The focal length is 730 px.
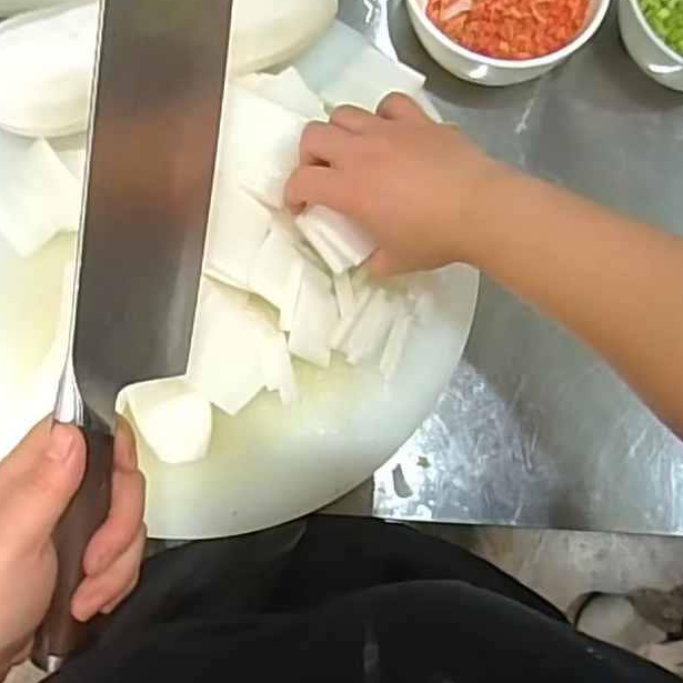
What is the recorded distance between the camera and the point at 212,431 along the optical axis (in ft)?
1.492

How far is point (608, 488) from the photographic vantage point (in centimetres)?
49.1

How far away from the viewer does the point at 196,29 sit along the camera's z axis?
33.1 cm

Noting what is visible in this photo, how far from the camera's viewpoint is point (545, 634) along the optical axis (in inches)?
8.83

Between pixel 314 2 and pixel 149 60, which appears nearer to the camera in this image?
pixel 149 60

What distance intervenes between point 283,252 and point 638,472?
28.2cm

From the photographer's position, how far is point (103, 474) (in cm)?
31.2

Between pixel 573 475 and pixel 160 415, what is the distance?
279 mm

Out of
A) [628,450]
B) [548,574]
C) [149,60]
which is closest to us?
[149,60]

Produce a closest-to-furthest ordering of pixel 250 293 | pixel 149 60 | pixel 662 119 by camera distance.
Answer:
pixel 149 60 < pixel 250 293 < pixel 662 119

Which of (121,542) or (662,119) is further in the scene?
(662,119)

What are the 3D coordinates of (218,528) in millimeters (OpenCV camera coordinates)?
(-76, 116, 446)

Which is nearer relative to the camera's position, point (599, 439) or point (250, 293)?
point (250, 293)

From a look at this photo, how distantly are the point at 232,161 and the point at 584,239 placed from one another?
21.9 centimetres

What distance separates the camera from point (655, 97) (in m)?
0.570

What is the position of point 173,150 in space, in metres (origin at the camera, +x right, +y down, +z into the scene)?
(-0.075, -0.085, 0.333)

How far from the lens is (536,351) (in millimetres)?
505

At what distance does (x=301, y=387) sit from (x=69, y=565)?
0.193 metres

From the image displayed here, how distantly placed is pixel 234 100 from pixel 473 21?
0.195 m

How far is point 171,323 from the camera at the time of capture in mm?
353

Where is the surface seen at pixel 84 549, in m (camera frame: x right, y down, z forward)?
(-0.108, 0.087, 0.302)

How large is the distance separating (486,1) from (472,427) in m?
0.299

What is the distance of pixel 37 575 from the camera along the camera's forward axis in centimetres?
27.8
